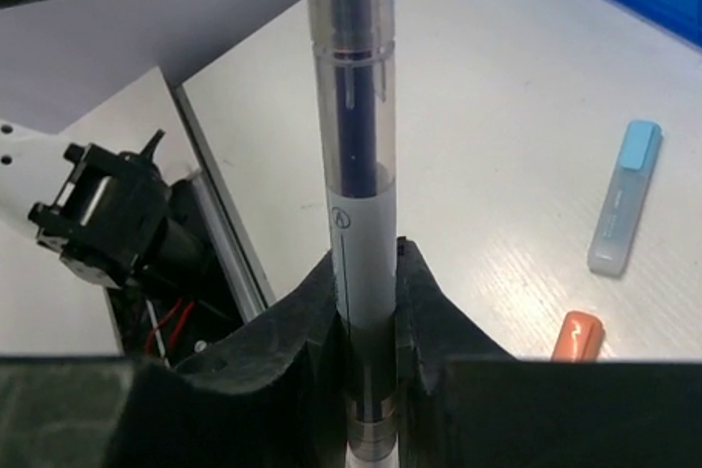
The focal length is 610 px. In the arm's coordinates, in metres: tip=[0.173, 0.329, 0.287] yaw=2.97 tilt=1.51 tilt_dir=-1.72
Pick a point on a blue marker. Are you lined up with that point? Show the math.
Blue marker: pixel (610, 249)
Going straight down, the gripper lands at: (375, 254)
Error right in the picture ≈ 0.054 m
Error up in the picture ≈ 0.125 m
Picture right, in the arm's axes = (cos(yaw), sin(yaw)) = (cos(2.97), sin(2.97)) = (-0.985, 0.171)
Picture up, in the arm's axes = (-sin(yaw), cos(yaw)) = (-0.171, -0.985)
Move = error right * picture right + error up * picture up = 0.054 * (-0.985, 0.171) + 0.125 * (-0.171, -0.985) = (-0.075, -0.114) m
New position = tip + move = (0.173, 0.329) + (-0.075, -0.114) = (0.098, 0.215) m
Length of the move = sqrt((-0.075)^2 + (-0.114)^2) = 0.136 m
Lined up (within 0.02 m)? 0.136 >= 0.02, so no
